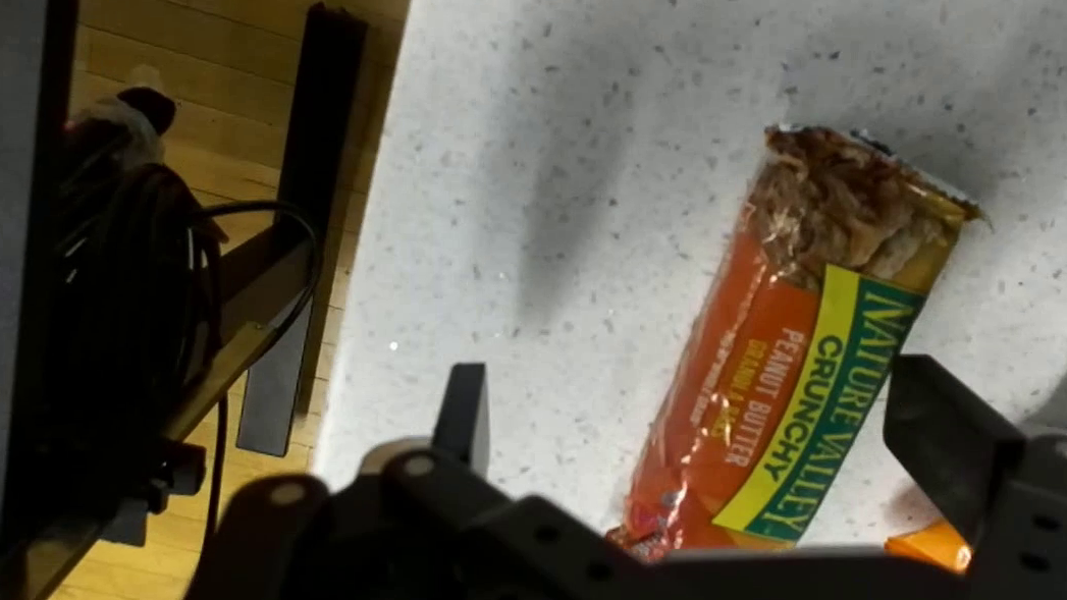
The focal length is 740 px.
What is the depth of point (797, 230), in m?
0.158
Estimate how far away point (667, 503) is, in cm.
17.7
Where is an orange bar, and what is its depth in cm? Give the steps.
Pixel: (776, 353)
Edges: (695, 323), (876, 394)
Span in pixels = √((876 - 695)² + (394 - 323)²) = 194 px
Actual span ≈ 4.3 cm
Depth = focal length × actual span / span in pixels = 740 × 4.3 / 194 = 16.4 cm
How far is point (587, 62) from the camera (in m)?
0.170
